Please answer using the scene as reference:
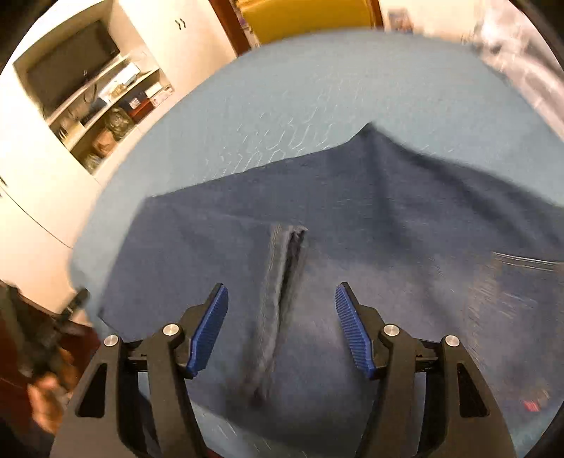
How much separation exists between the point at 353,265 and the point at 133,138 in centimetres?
171.0

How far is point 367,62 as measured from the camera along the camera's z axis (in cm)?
46.0

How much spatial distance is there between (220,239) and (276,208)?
0.077 metres

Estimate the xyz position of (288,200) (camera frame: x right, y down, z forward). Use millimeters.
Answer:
(4, -38, 249)

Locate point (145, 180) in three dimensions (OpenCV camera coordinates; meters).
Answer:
(-0.331, -0.127, 0.428)

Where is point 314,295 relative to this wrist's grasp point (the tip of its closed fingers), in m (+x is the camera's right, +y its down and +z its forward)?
(0.026, 0.020, 0.063)

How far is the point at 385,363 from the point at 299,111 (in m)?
0.417

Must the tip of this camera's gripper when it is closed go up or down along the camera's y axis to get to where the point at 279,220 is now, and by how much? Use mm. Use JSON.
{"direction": "up", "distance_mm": 51}

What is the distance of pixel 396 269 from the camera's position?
176 millimetres

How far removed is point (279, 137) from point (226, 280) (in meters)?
0.242

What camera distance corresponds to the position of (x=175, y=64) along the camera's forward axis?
125.7cm

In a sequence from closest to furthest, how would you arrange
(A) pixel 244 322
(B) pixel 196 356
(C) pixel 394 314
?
(B) pixel 196 356
(C) pixel 394 314
(A) pixel 244 322

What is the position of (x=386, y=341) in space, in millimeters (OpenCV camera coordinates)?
(41, 44, 72)

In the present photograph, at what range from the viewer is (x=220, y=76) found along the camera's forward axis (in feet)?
2.501

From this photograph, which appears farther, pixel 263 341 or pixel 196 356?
pixel 263 341

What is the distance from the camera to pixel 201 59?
1460 mm

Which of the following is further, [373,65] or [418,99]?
[373,65]

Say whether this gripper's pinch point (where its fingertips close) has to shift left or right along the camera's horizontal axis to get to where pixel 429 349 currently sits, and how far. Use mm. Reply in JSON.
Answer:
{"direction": "right", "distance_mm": 62}

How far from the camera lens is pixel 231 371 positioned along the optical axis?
0.175m

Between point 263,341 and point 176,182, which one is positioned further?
point 176,182

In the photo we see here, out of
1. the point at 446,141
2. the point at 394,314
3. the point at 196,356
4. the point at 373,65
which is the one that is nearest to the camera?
the point at 196,356

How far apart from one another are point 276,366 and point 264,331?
0.117 ft

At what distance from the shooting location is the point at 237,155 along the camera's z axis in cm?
34.5

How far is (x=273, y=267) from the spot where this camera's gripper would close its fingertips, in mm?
87

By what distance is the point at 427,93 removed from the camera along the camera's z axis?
315mm

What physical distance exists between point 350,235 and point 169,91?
1.930 meters

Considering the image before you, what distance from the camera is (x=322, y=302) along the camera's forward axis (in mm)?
187
